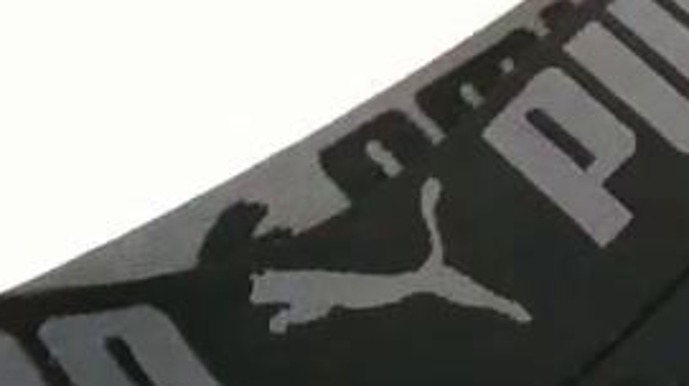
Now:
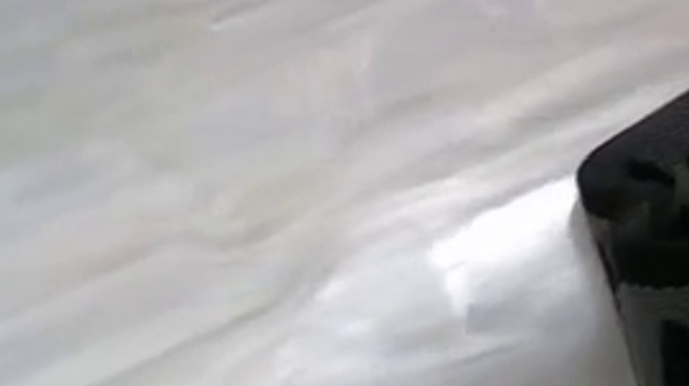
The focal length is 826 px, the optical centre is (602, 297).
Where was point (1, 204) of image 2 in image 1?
out of view
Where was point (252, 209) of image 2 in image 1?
out of view
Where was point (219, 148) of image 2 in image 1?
out of view
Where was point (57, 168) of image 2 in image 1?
out of view
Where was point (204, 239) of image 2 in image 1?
out of view
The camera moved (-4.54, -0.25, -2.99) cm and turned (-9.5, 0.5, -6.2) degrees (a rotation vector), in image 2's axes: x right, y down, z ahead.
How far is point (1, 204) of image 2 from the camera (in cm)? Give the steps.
In image 1: out of view, so can't triangulate
Depth by eye ~ 11.0 cm
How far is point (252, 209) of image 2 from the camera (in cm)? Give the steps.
In image 1: out of view, so can't triangulate
Depth by eye ~ 11.3 cm
